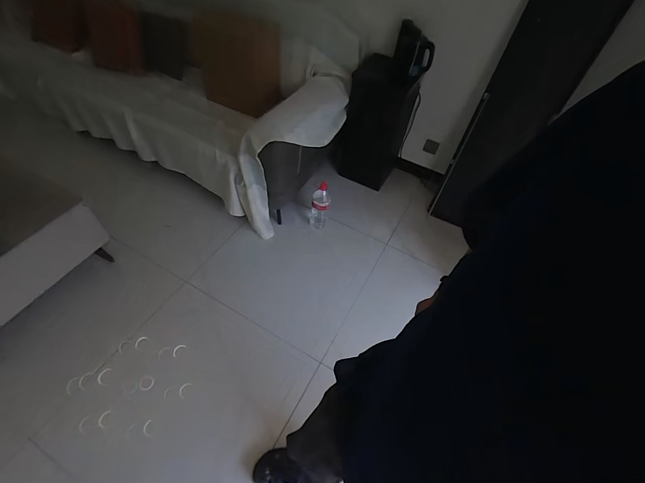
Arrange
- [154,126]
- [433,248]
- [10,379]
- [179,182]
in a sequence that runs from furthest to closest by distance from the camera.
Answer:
[433,248] > [179,182] > [154,126] > [10,379]

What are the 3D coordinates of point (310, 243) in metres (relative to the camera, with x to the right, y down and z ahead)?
(-0.072, 0.014, 1.899)

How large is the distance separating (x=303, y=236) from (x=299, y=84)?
877 mm

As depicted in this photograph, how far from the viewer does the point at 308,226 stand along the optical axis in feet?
6.169

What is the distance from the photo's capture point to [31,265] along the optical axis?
1285mm

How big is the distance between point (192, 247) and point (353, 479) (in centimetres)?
142.4

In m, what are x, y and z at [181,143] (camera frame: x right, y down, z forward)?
(-0.710, -0.495, 1.597)

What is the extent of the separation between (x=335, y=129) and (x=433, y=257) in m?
1.001

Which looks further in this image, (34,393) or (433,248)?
(433,248)

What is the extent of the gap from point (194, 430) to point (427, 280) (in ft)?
4.663

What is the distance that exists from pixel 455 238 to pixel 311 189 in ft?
3.161

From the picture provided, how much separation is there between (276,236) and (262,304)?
39.5 centimetres

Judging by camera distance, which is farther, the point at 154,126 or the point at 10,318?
the point at 154,126

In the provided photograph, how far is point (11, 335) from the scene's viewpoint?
1267 mm

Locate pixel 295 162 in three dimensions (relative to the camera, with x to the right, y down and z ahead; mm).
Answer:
(-145, -425, 1711)

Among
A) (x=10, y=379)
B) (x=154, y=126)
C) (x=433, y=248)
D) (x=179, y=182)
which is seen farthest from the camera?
(x=433, y=248)

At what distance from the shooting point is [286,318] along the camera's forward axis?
5.964 ft

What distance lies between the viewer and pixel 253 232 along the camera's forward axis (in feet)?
5.810

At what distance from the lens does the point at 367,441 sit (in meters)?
0.536

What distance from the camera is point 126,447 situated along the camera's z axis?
110.5 centimetres

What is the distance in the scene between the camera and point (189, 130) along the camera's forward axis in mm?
1624

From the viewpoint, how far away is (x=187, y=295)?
157.0 cm

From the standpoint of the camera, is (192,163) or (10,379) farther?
(192,163)
